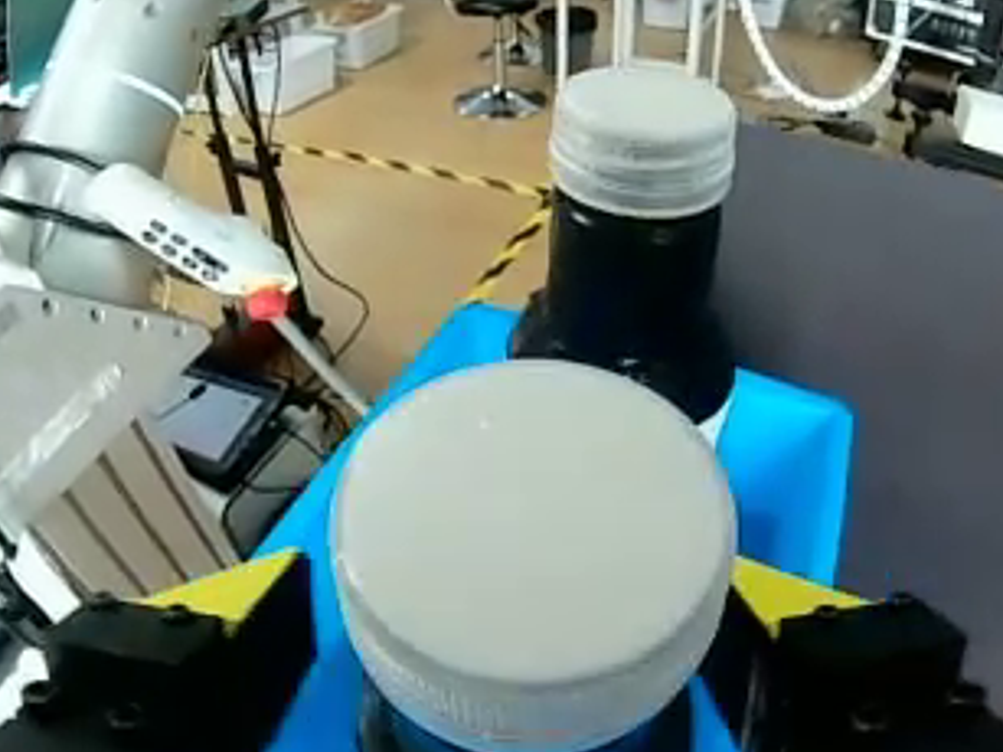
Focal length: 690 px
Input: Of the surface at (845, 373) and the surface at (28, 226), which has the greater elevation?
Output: surface at (28, 226)
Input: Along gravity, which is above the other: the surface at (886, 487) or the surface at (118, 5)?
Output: surface at (118, 5)
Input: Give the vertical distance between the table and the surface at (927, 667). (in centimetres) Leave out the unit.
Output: 19.0
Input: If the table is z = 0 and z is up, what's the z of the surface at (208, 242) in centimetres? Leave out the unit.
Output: 3.8
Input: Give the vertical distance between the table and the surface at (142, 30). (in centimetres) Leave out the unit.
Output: 17.0
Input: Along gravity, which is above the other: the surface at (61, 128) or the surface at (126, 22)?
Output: surface at (126, 22)
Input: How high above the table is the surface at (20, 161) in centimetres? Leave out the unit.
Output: 11.8
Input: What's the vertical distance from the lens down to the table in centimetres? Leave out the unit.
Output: 26.3
